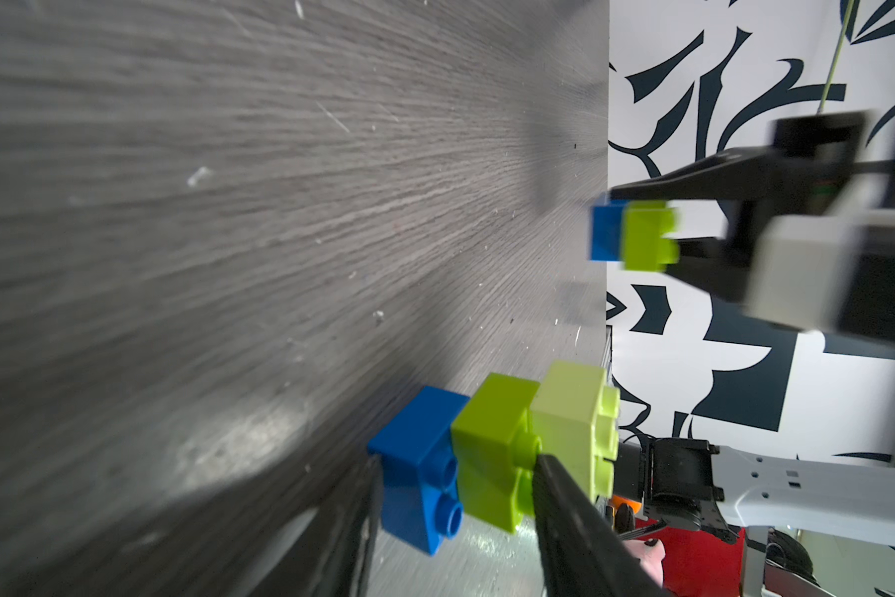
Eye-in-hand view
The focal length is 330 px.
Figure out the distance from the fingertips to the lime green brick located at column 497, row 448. 21 millimeters
